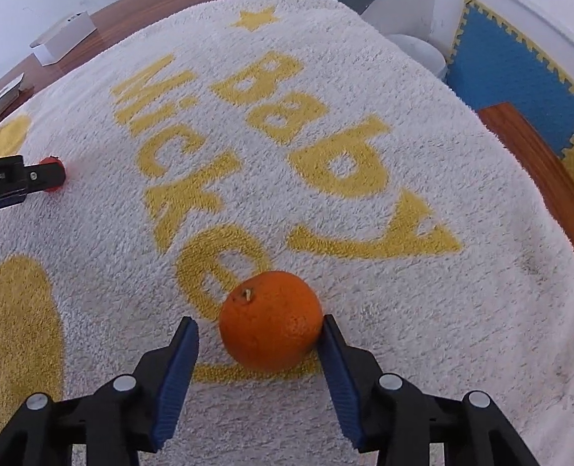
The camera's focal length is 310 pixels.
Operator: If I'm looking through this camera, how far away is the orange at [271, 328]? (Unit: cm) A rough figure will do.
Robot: 10
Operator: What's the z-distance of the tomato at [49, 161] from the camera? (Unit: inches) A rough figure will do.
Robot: 7
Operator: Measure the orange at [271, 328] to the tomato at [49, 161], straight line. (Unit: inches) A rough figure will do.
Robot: 8
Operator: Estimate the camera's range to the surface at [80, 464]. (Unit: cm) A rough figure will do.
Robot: 10
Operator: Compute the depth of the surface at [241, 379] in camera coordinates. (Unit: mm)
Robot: 118
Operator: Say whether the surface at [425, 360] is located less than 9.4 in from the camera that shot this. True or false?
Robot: True.
